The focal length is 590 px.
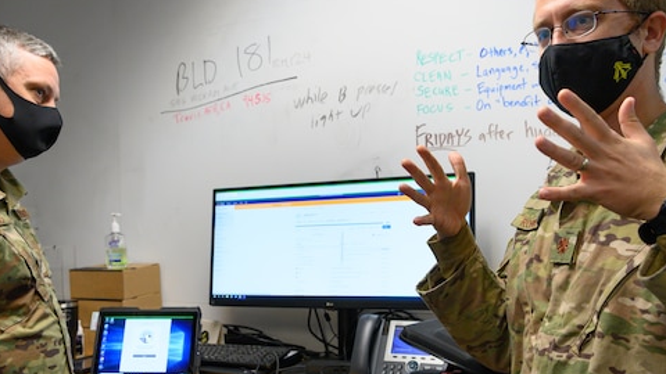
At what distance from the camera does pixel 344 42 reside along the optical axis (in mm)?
2046

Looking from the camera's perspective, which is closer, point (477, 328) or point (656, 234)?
point (656, 234)

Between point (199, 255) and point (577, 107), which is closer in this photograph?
point (577, 107)

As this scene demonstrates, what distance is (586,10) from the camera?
955 millimetres

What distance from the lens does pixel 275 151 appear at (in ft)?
7.02

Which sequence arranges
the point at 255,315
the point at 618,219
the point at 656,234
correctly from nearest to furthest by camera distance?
the point at 656,234 < the point at 618,219 < the point at 255,315

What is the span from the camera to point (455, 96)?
74.5 inches

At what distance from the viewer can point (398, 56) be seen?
6.46ft

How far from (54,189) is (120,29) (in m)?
0.74

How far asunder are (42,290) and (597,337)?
1075 millimetres

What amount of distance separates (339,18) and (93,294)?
1.31 meters

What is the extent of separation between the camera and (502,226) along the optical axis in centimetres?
183

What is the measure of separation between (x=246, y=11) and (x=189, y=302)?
1.11 metres

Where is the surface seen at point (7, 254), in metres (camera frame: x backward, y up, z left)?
(-1.17, -0.14, 0.65)

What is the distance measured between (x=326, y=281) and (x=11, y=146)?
96 cm

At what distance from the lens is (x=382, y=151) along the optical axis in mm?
1983

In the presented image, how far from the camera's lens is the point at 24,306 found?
119 centimetres

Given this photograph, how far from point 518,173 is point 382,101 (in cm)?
50

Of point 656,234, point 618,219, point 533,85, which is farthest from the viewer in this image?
point 533,85

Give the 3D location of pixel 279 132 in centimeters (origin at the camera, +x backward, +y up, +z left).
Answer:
(-213, 20, 19)

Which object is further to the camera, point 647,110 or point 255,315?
point 255,315

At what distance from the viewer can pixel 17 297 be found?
1179 mm

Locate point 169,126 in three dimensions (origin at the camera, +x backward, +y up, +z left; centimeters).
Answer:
(-231, 23, 64)
